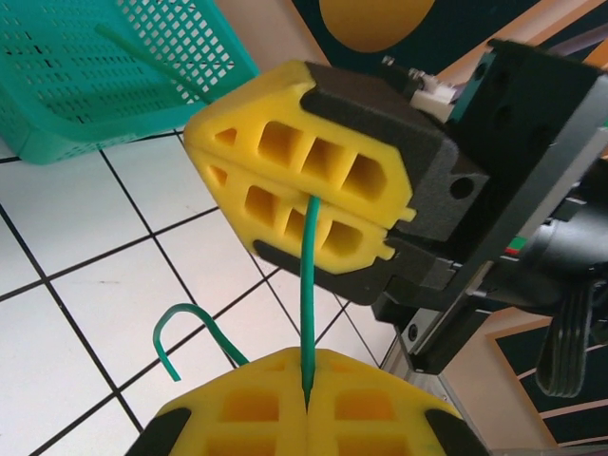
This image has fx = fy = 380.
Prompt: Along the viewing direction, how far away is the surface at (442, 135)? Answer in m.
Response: ~0.084 metres.

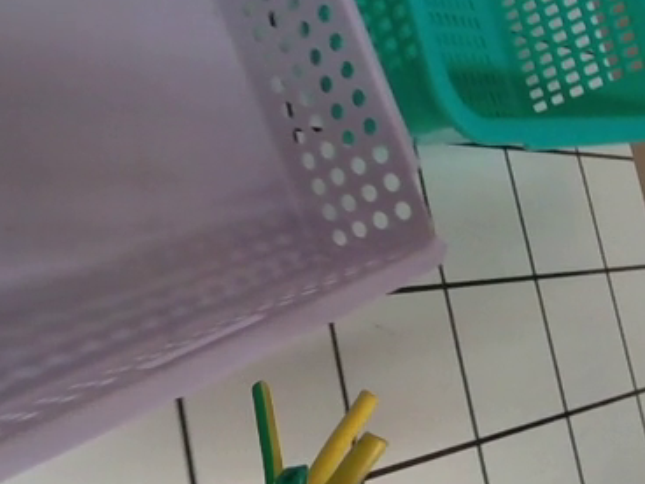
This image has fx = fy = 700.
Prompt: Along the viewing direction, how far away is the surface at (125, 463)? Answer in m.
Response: ~0.290 metres.

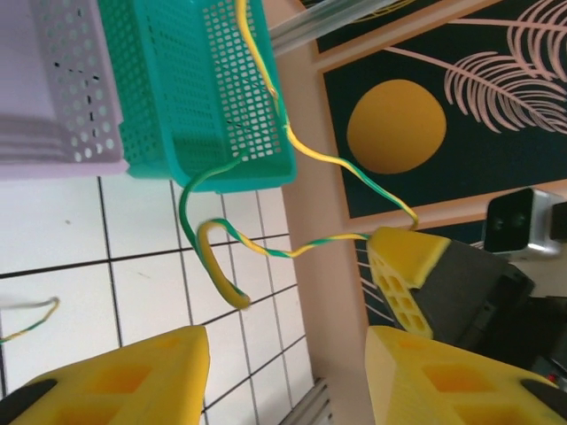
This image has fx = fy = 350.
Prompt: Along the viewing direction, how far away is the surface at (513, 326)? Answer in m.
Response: ~0.180 metres.

